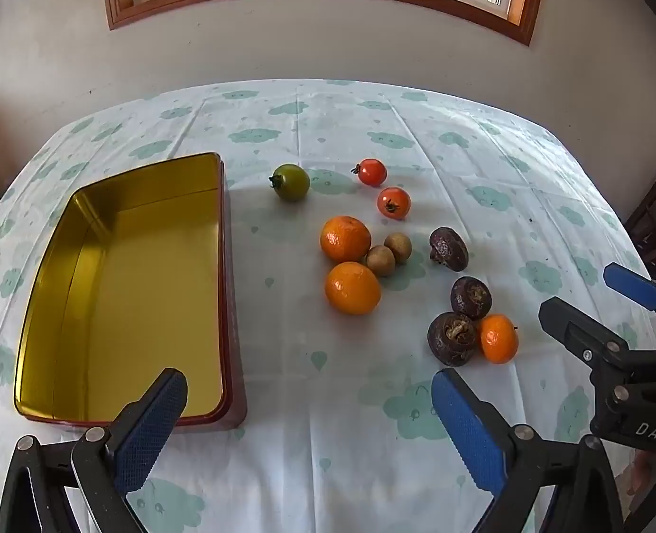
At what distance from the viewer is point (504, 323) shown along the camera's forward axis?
0.184 m

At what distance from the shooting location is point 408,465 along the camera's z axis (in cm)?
15.2

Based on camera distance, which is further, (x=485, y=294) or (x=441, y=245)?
(x=441, y=245)

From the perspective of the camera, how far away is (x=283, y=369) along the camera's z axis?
7.34 inches

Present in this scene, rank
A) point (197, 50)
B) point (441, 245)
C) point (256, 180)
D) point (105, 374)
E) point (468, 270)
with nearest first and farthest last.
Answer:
point (105, 374) < point (441, 245) < point (468, 270) < point (256, 180) < point (197, 50)

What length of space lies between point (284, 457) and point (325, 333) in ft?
0.299

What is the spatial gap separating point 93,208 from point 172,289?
158 mm

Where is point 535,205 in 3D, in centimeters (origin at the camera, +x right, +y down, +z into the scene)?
(29.8, -9.2, 33.6)

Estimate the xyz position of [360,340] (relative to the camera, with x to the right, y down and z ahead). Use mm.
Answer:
(24, 53, 204)

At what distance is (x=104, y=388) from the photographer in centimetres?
15.8

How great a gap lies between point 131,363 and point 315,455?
0.489ft

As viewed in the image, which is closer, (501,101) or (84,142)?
(84,142)

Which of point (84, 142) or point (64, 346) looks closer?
point (64, 346)

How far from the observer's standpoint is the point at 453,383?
91 mm

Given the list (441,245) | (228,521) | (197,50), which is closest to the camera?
(228,521)

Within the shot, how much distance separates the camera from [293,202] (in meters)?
0.283

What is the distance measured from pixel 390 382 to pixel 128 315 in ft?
0.691

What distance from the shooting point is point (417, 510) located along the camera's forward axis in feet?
0.434

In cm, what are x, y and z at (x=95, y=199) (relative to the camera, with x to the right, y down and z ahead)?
(-24.8, -7.8, 23.6)

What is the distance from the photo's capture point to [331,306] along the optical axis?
0.218 m

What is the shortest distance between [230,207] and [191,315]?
11.9 cm

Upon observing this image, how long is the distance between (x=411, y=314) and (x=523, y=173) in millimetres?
360

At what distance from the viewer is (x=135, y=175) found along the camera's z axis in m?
0.238
